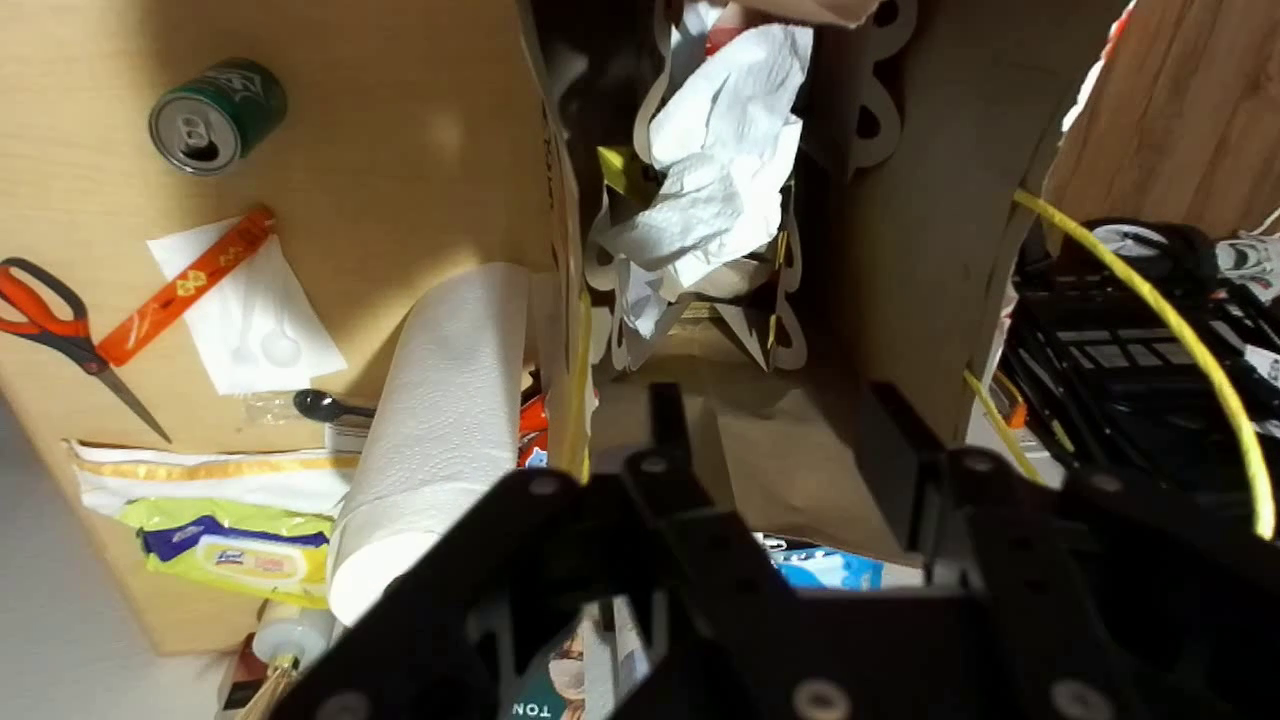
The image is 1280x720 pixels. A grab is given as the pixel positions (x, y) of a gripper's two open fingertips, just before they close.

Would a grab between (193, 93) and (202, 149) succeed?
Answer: No

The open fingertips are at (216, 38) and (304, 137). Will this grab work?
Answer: No

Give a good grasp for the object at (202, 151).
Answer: [[167, 73], [255, 170]]

